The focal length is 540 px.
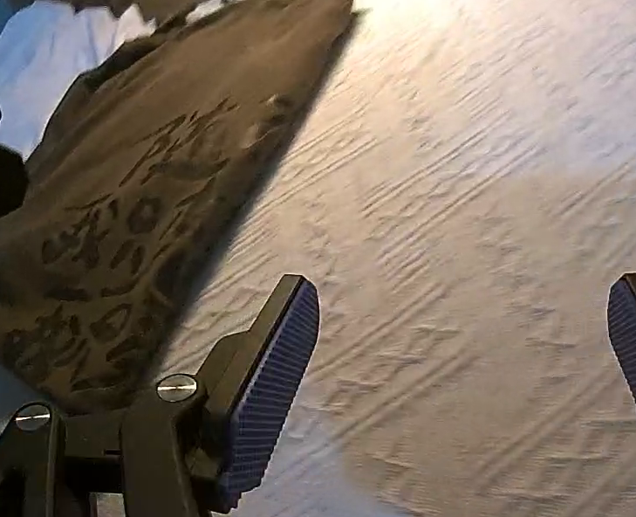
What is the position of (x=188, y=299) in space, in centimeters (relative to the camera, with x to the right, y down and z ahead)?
(-6.5, 2.2, 26.3)

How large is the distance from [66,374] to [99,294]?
52 millimetres

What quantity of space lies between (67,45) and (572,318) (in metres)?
0.543

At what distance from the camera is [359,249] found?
9.39 inches

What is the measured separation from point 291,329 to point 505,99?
0.688 ft

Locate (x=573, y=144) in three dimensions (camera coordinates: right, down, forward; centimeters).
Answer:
(11.5, -5.0, 22.1)

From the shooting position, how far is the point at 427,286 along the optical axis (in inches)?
8.24

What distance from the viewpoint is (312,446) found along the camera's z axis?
18.8 centimetres

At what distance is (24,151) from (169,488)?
455 mm

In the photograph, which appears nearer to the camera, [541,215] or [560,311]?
[560,311]

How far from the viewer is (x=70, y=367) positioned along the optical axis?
0.785ft

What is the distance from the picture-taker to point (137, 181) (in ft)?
1.032

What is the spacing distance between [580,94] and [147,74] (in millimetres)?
336

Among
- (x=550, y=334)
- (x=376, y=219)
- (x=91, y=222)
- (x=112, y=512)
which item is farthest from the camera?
(x=91, y=222)

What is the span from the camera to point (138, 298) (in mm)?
251

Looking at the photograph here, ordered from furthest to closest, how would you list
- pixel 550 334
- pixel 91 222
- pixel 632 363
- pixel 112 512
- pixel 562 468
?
pixel 91 222
pixel 112 512
pixel 550 334
pixel 562 468
pixel 632 363

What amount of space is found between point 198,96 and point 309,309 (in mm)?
280

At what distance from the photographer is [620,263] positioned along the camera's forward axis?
174 millimetres

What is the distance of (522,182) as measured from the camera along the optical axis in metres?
0.221

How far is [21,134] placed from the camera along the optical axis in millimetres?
444

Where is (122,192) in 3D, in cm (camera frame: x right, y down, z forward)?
(-12.0, -3.4, 31.3)

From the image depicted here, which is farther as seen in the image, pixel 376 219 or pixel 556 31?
pixel 556 31
